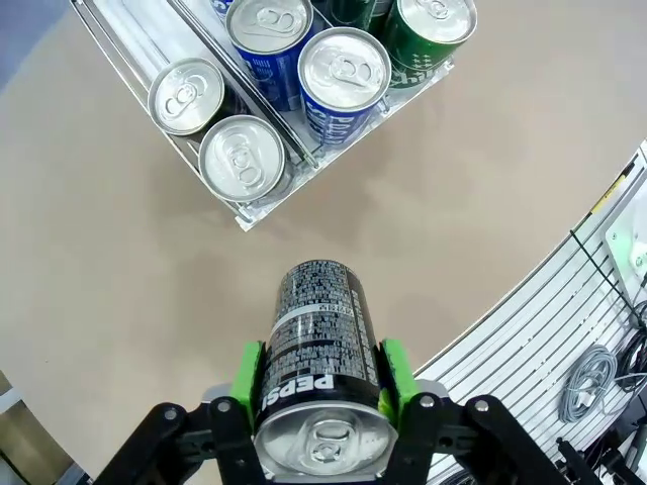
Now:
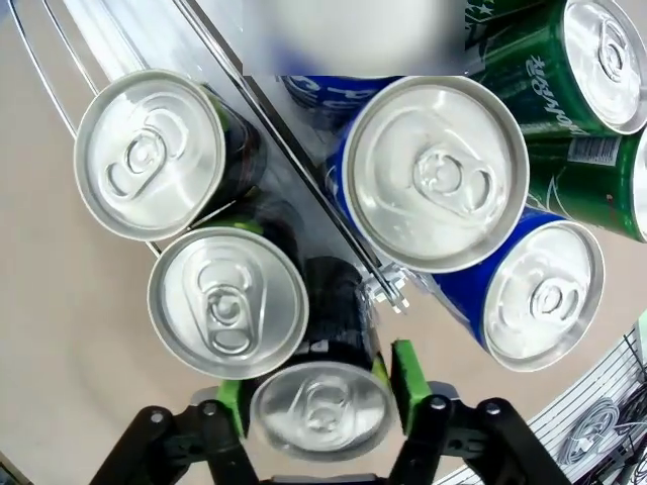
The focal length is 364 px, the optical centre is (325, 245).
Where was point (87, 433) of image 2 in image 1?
[89, 338]
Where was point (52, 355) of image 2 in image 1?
[70, 261]
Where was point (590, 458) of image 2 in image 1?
[597, 416]
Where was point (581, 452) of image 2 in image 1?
[584, 407]
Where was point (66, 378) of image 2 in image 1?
[78, 281]
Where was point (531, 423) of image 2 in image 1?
[517, 370]
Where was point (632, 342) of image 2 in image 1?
[614, 282]
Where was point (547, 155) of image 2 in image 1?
[382, 35]
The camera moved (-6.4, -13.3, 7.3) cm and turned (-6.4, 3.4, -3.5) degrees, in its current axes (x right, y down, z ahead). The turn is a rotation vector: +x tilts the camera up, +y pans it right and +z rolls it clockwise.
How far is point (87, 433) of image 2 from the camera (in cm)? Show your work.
In image 1: (89, 338)
Lens distortion: too large to triangulate
Estimated depth ≈ 26.7 cm
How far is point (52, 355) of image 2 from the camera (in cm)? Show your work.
In image 1: (70, 261)
Lens distortion: too large to triangulate
Estimated depth ≈ 24.5 cm
